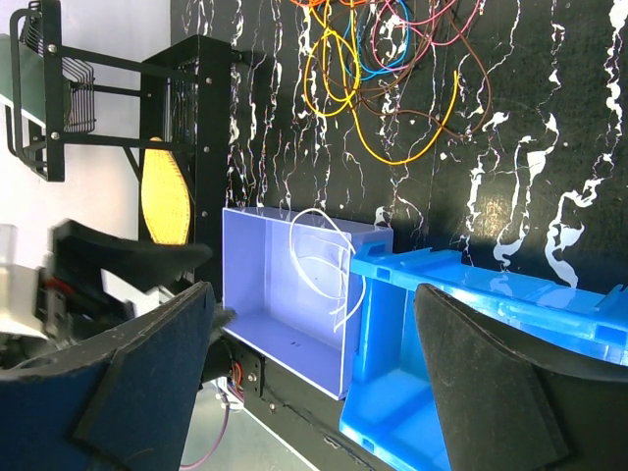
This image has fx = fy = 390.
<question>Compare the depth of the point at (602, 278) and the point at (293, 270). Which is farther? Return JSON.</question>
<answer>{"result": "point at (293, 270)"}</answer>
<question>Compare the depth of the point at (448, 231) and the point at (188, 35). Which is farther? Return JSON.</question>
<answer>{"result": "point at (188, 35)"}</answer>
<question>Compare the depth of the point at (324, 108) and the point at (569, 167). Which is farther? Return JSON.</question>
<answer>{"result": "point at (324, 108)"}</answer>
<question>Estimate the camera's range to the point at (541, 207). Measure in cm. Return JSON.</question>
<answer>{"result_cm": 29.9}</answer>
<question>Now find how far the point at (569, 167) is from the point at (293, 270). Measure in cm. Return JSON.</question>
<answer>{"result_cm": 33.4}</answer>
<question>how far away is the point at (188, 35) from the point at (541, 207)
Measure in cm. Return JSON.</question>
<answer>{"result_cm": 65.2}</answer>
